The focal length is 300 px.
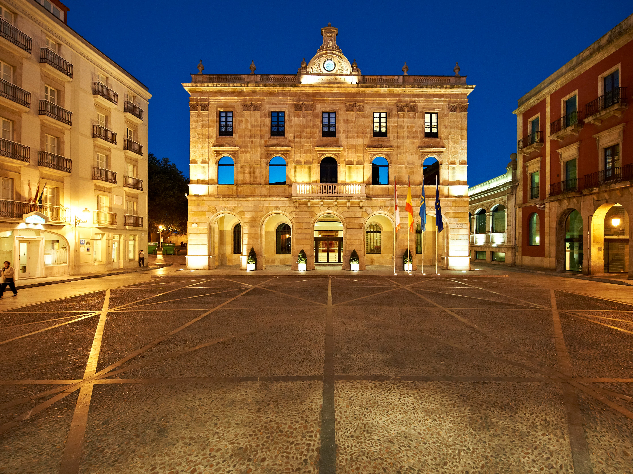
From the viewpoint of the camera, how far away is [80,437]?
3.58 meters

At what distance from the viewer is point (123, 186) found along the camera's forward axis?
25.9 m

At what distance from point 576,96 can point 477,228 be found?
51.8 ft

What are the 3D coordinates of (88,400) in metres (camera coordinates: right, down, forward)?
(-3.25, 2.34, 4.45)

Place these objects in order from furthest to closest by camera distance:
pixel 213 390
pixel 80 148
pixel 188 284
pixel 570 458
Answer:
pixel 80 148 > pixel 188 284 > pixel 213 390 > pixel 570 458

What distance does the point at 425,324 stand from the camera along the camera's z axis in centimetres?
814

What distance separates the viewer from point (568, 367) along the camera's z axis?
17.1 feet

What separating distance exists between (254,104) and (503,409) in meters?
26.6

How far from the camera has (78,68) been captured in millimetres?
22255

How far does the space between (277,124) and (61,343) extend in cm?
2246

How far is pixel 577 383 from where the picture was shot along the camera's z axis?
15.2 ft

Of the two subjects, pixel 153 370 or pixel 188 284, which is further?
pixel 188 284

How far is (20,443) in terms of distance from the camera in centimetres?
351

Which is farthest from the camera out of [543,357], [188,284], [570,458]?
[188,284]

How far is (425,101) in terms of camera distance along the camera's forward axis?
24988 mm

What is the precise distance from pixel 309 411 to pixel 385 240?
25.0 meters

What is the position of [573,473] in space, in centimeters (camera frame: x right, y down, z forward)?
(252, 232, 286)

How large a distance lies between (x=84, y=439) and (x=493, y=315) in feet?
32.5

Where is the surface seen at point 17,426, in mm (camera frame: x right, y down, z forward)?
(-3664, 2331, 3851)

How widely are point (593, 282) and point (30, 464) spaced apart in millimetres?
24338

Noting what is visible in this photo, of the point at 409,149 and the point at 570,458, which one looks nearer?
the point at 570,458

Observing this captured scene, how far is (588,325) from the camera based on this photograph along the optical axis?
8.00m

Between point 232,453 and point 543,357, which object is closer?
point 232,453
